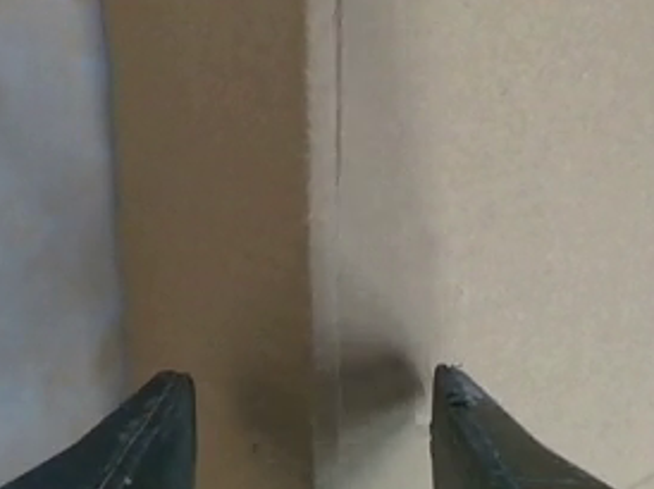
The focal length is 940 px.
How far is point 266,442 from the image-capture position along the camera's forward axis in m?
0.148

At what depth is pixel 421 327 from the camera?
0.151m

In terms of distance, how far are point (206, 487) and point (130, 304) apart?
0.038 meters

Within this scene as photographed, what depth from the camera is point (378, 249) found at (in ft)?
0.462

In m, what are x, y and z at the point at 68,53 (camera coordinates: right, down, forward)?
(-0.046, -0.034, 0.164)

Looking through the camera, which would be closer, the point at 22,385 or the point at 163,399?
the point at 163,399

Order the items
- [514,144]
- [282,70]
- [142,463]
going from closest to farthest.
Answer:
1. [142,463]
2. [282,70]
3. [514,144]

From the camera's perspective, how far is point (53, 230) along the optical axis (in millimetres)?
170

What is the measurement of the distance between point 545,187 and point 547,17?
0.029m

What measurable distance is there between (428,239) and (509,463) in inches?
2.05

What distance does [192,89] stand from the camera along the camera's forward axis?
0.145m

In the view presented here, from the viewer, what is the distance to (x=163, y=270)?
0.535 feet

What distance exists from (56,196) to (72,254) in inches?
0.46

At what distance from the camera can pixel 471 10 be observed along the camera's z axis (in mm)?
143

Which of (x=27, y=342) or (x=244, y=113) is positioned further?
(x=27, y=342)

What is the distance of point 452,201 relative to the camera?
0.149 meters

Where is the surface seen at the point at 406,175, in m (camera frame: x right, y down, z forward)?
(0.012, -0.010, 0.141)

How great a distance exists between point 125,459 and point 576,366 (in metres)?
0.109

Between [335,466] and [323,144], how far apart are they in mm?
51

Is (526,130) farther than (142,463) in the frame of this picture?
Yes

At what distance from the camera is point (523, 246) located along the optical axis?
164 mm

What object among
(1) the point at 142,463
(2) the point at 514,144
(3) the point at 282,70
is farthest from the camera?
(2) the point at 514,144

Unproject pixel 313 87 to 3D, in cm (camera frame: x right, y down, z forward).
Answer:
(-0.2, -2.1, 12.5)
